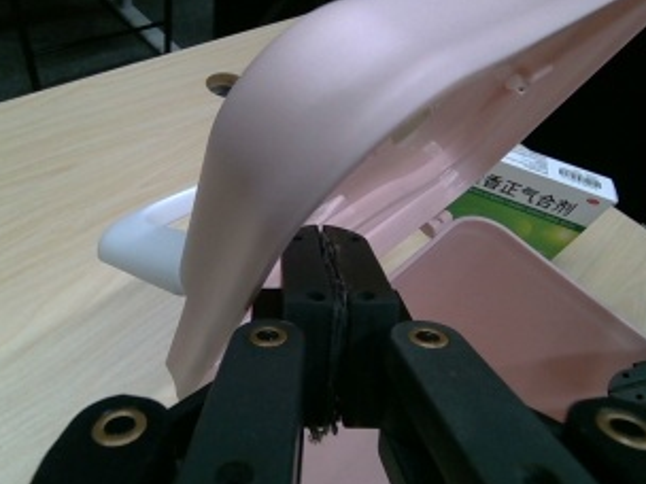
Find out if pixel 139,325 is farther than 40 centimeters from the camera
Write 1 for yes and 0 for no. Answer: 0
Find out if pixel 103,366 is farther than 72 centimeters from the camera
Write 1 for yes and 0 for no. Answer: 0
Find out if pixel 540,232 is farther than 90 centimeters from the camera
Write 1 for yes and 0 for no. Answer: 0
